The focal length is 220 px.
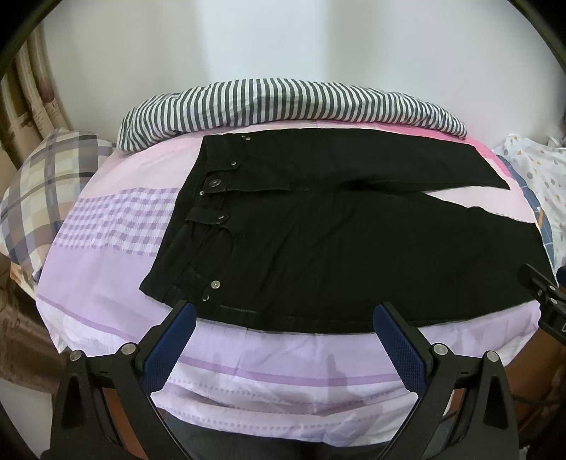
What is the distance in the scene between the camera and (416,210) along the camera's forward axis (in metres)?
0.283

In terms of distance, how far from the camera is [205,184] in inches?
12.48

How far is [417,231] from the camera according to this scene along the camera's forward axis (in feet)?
0.861

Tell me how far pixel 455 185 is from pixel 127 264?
0.595m

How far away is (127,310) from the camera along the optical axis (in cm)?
21.6

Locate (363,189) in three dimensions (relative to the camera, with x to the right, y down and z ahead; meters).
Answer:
(0.118, -0.073, 0.304)

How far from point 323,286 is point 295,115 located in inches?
15.47

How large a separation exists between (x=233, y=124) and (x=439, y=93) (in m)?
0.664

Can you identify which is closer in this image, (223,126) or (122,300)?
(122,300)

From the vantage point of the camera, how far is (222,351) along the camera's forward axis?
194mm

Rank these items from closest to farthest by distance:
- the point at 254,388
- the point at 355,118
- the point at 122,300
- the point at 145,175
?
the point at 254,388, the point at 122,300, the point at 145,175, the point at 355,118

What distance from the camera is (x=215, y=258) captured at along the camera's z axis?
0.809 feet

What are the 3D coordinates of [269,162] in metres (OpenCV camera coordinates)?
(-0.024, -0.125, 0.342)

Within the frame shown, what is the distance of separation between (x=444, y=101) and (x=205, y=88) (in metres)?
0.742

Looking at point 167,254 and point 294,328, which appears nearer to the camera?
point 294,328

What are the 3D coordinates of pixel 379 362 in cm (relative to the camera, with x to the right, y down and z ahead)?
(9.6, 12.4, 17.8)

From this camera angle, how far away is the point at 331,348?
19.2cm

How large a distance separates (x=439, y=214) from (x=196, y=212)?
367 mm

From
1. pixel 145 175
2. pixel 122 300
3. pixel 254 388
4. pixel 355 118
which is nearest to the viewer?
pixel 254 388

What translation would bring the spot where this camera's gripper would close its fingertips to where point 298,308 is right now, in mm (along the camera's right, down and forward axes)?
(15, 35, 83)

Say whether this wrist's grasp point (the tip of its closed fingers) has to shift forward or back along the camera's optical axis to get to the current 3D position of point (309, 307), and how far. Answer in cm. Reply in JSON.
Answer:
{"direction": "forward", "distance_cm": 8.3}

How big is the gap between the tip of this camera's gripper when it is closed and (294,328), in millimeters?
90

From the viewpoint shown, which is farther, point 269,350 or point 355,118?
point 355,118

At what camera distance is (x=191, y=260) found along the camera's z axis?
0.799 ft

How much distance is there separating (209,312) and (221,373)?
2.59 inches

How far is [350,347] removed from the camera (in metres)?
0.191

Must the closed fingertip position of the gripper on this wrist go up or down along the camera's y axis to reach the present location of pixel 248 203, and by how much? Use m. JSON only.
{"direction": "up", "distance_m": 0.084}
